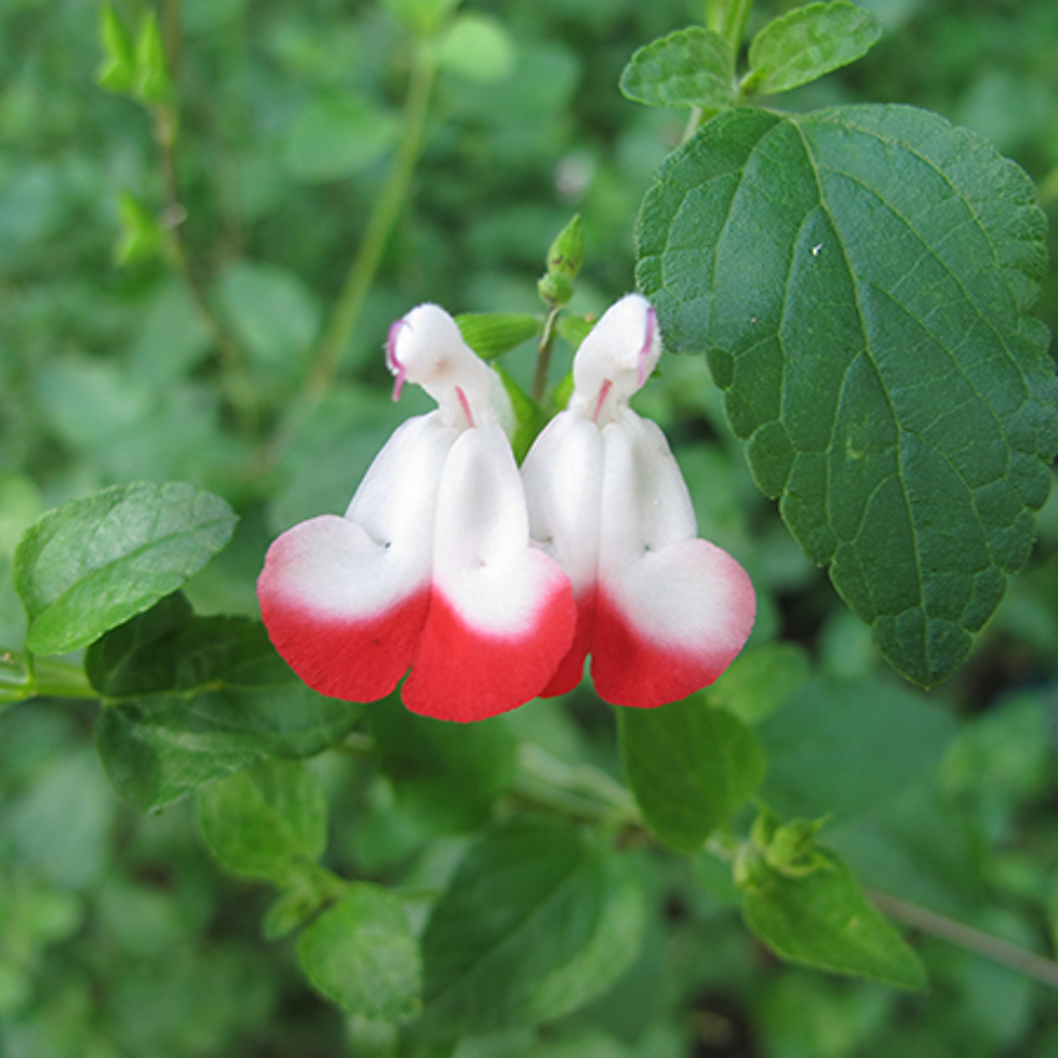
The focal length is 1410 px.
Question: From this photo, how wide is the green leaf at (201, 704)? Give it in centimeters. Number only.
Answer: 1.2

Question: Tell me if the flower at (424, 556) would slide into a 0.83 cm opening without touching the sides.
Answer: no

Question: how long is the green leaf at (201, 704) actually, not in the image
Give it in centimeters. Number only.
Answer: 1.8

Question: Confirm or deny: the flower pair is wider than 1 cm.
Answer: yes

